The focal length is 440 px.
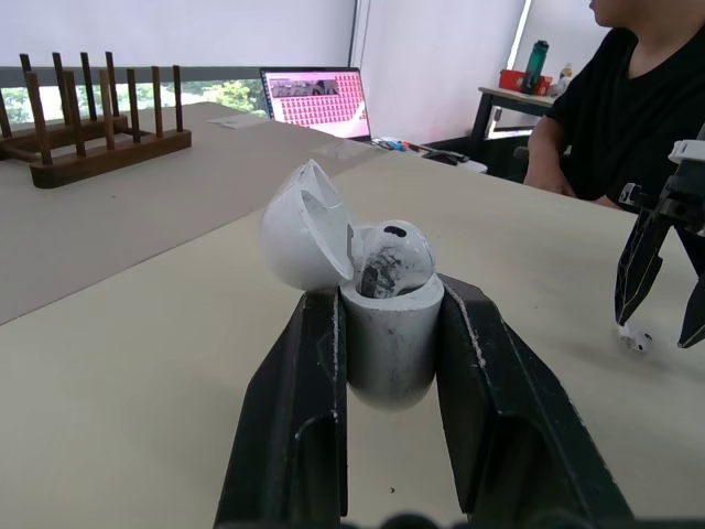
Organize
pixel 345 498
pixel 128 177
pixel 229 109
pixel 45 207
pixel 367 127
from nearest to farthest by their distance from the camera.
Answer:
pixel 345 498, pixel 45 207, pixel 128 177, pixel 229 109, pixel 367 127

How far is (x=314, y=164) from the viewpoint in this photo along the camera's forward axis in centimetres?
9.2

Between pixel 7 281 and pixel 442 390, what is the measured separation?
0.278 m

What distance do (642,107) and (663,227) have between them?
0.748m

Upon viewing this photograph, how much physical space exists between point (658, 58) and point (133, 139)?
94.1 centimetres

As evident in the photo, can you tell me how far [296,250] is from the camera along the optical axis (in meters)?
0.080

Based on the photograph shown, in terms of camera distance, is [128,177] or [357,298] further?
[128,177]

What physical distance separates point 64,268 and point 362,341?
267 mm

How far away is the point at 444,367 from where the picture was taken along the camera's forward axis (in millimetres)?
81

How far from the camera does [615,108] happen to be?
34.10 inches

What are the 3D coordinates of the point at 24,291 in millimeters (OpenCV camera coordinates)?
(-190, 15, 245)

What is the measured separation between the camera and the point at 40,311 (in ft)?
0.766

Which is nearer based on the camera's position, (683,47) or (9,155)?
(9,155)

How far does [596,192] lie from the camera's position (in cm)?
90.1

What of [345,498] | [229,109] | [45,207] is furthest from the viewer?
[229,109]

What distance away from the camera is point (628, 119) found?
2.800 feet

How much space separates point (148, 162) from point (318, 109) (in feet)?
2.187

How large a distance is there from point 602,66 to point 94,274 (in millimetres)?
1006

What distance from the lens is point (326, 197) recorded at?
9.0 cm

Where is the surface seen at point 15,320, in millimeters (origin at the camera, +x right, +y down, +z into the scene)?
(-179, 28, 225)

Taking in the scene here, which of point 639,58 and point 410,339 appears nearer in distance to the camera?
point 410,339

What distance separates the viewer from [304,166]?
9.1 centimetres

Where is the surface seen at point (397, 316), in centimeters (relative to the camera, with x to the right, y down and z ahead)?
(0.7, 0.9, 7.8)
